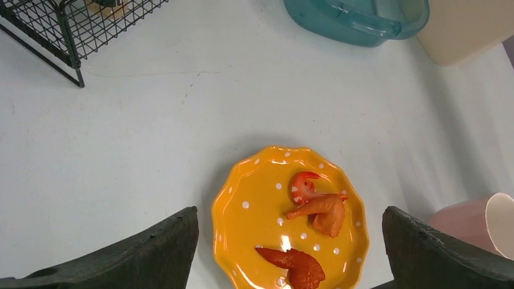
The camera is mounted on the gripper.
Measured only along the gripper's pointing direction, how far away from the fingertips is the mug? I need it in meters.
Estimated 0.112m.
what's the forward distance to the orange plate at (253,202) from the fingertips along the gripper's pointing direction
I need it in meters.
0.129m ahead.
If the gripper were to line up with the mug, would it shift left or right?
Right, judging by the image.
